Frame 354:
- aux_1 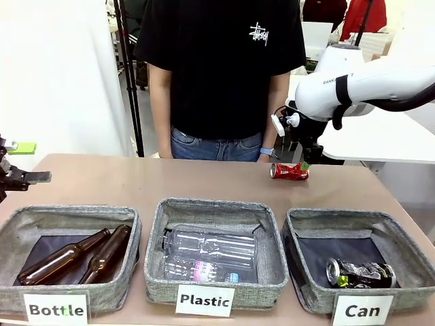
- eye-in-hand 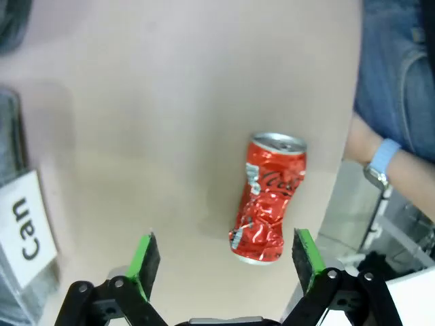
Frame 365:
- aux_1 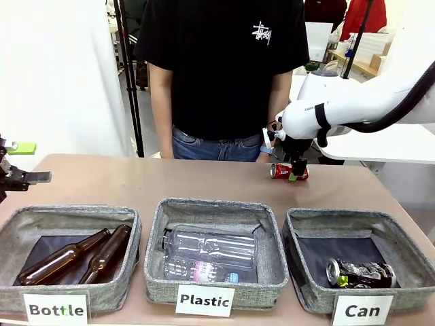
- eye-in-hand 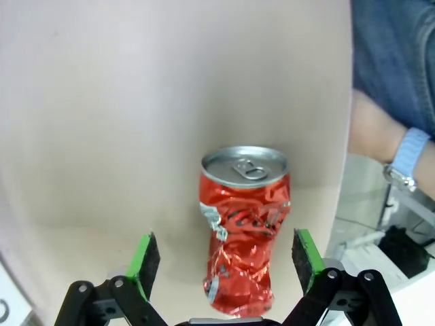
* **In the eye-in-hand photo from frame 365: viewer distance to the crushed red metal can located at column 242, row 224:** 13.2 cm
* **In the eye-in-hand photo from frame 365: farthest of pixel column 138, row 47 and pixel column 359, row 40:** pixel column 359, row 40
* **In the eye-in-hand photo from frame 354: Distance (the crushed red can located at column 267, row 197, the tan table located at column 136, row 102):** 14.3 cm
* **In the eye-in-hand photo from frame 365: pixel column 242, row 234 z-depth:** 13.5 cm
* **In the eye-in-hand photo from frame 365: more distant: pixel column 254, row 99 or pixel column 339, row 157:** pixel column 339, row 157
